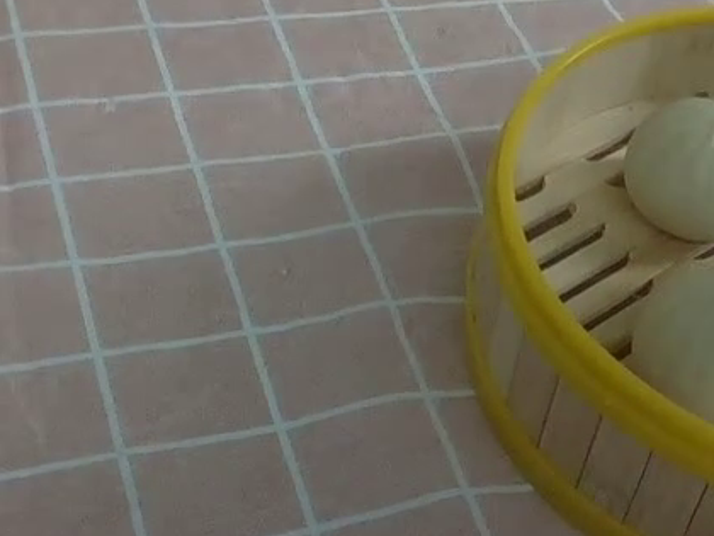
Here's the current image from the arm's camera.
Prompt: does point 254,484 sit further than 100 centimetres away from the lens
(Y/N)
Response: N

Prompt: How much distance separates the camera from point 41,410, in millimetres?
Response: 471

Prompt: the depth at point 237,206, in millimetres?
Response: 542

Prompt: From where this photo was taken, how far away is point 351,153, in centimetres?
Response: 56.6

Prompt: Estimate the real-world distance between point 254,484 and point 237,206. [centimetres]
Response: 11.9

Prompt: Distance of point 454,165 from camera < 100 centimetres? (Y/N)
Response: Y

